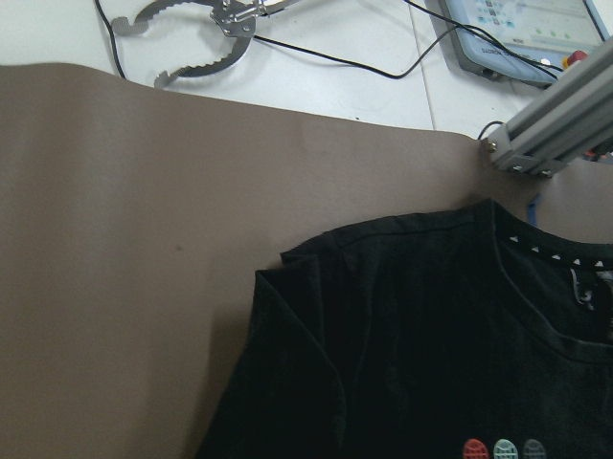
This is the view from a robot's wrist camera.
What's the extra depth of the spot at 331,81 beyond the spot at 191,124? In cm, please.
~20.5 centimeters
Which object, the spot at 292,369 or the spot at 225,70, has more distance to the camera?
the spot at 225,70
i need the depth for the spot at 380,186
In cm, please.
~33.3 centimeters
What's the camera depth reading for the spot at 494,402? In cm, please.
~28.7 centimeters
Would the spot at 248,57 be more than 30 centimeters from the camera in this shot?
yep
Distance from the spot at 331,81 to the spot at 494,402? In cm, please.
~36.7 centimeters
